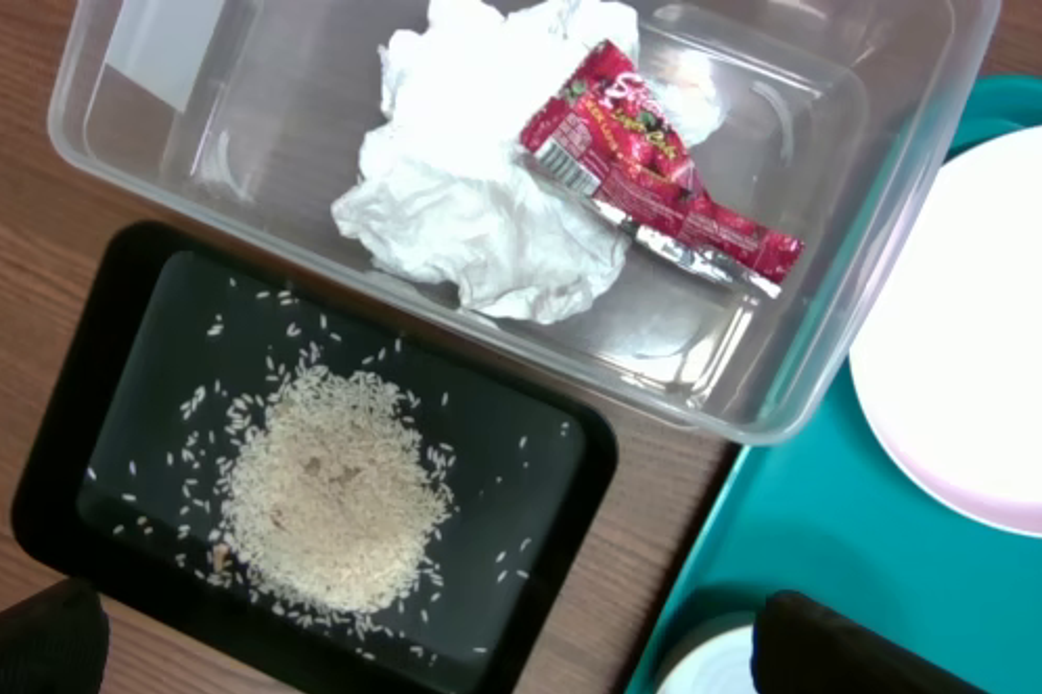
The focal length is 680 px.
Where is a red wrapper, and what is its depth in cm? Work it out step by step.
Position in the image: (605, 145)
Edge pixels: (562, 91), (758, 287)
Span in the image = sqrt((758 - 562)^2 + (287 - 91)^2) = 277 px
Physical span: about 12.5 cm
Depth = focal length * physical span / span in the image = 680 * 12.5 / 277 = 30.7 cm
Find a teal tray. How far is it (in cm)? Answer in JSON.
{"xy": [823, 529], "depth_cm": 33.7}
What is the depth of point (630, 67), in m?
0.306
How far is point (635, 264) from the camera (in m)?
0.340
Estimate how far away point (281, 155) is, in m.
0.361
